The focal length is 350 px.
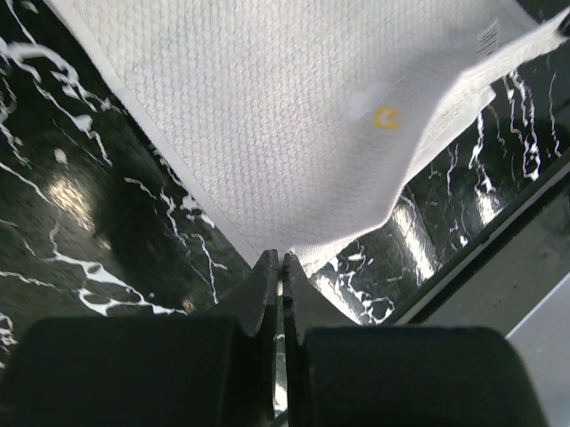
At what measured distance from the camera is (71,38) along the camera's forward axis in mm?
166

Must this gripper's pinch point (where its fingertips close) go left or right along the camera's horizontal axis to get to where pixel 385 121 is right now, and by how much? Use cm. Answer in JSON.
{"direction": "right", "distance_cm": 6.0}

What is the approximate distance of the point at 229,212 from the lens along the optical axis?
0.187 m

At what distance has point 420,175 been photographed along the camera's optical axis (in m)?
0.283

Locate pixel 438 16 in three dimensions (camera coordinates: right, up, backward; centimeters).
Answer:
(9.7, 12.8, -22.0)

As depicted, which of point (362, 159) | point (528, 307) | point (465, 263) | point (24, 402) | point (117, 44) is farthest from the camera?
point (528, 307)

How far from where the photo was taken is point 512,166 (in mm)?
328

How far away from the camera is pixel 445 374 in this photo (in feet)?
0.104

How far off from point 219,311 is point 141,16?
158mm

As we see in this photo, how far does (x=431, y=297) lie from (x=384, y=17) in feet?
0.819

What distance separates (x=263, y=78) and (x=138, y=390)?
0.605ft

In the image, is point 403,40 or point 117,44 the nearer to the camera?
point 117,44

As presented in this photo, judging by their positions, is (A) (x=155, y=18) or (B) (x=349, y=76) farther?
(B) (x=349, y=76)

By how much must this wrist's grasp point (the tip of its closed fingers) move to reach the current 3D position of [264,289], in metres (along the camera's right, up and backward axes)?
(-0.004, -0.001, 0.051)

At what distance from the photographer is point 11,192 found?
0.174m

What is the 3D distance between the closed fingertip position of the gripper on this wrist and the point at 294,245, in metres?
0.041

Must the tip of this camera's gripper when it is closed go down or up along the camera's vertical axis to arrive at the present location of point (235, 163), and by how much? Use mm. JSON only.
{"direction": "up", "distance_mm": 48}

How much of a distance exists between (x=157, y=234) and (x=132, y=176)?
0.038 meters

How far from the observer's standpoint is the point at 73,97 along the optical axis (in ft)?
0.567

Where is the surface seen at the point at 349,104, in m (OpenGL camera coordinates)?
(0.038, 0.067, -0.206)

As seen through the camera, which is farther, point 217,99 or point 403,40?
point 403,40

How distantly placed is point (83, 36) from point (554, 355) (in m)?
0.623

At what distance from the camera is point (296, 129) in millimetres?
197

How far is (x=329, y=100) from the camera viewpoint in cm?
20.3

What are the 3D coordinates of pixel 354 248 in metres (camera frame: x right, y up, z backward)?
(0.054, -0.025, -0.276)

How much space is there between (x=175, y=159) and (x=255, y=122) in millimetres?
48

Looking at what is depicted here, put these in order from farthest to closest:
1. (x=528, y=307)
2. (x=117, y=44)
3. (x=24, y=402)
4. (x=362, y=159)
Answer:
(x=528, y=307) > (x=362, y=159) > (x=117, y=44) > (x=24, y=402)
